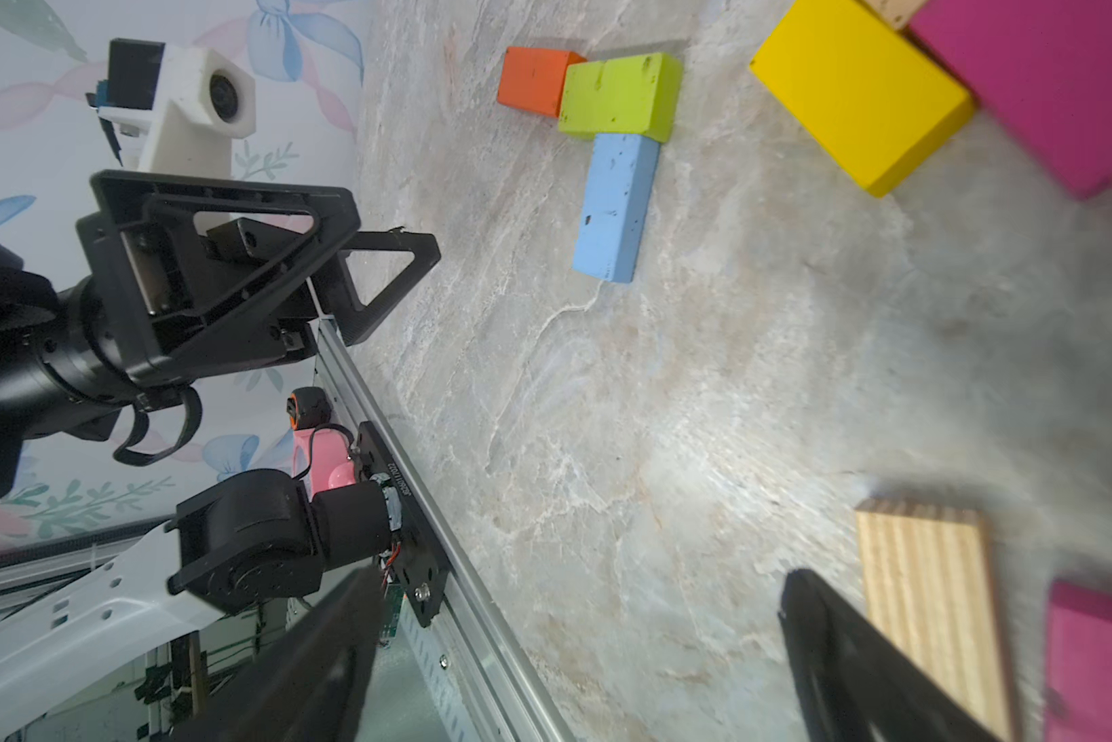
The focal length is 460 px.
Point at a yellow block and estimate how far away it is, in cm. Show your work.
Pixel: (857, 81)
Opposite edges: (780, 22), (931, 153)
Size in the image = √((931 − 780)² + (153 − 22)²) = 200 px
True size ≈ 6.3 cm
Distance from the camera = focal length × true size ÷ size in the image = 460 × 6.3 ÷ 200 = 14.5 cm
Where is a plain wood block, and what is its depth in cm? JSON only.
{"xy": [932, 597], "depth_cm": 12.5}
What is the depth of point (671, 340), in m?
0.204
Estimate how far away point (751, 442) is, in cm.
17.7
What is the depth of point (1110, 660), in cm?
10.2
